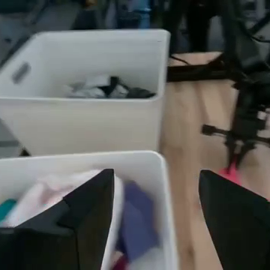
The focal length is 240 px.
[request] Would you say the bin at (36, 176) is less than 14 cm from the gripper's fingertips? Reply YES or NO.
[reply] NO.
